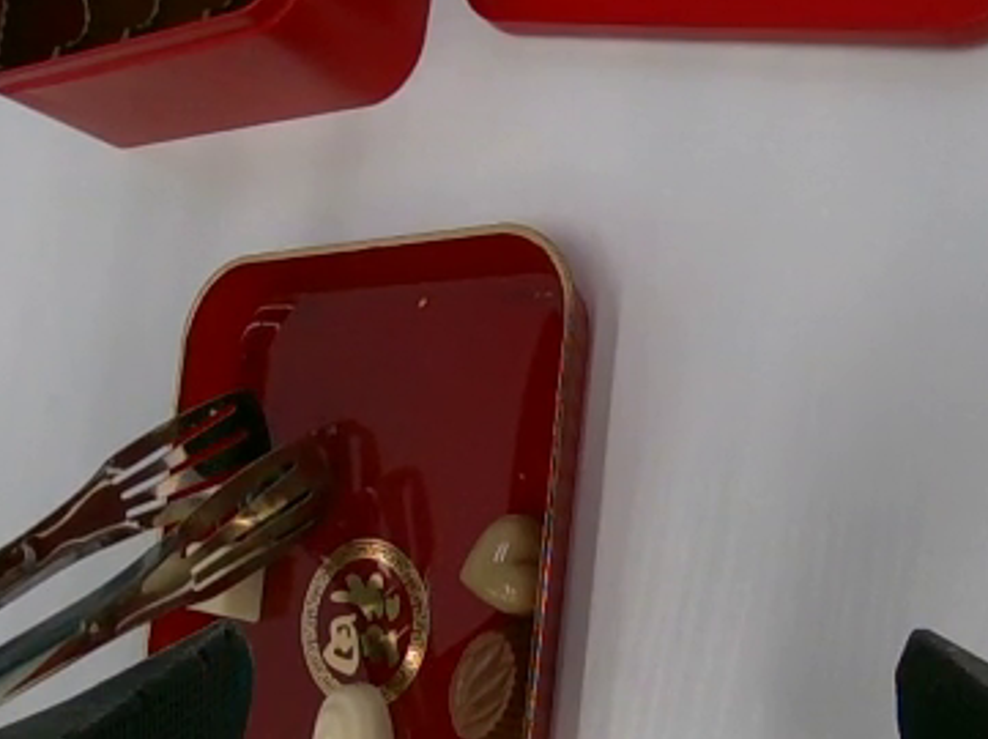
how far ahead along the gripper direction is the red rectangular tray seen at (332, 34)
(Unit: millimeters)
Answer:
253
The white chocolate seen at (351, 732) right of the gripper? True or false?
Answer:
false
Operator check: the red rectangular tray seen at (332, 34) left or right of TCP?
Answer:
left
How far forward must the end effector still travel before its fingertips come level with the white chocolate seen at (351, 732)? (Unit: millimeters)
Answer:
80
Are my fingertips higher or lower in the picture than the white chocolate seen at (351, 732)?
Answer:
higher
